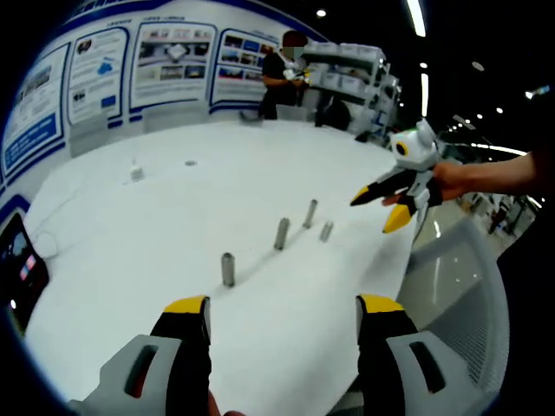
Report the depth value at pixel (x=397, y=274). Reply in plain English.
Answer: The range from the camera to pixel (x=397, y=274) is 27.8 centimeters.
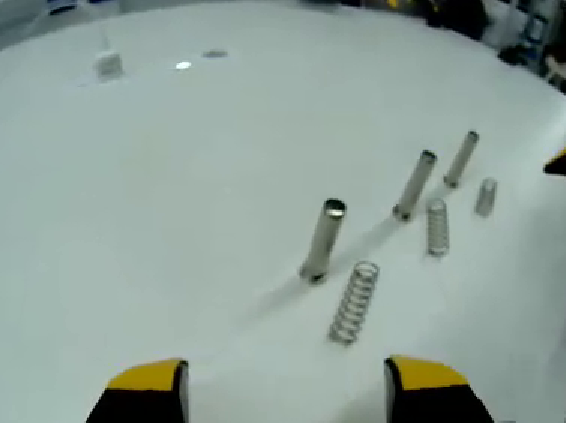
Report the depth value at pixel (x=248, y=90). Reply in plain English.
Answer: The range from the camera to pixel (x=248, y=90) is 36.3 centimeters.
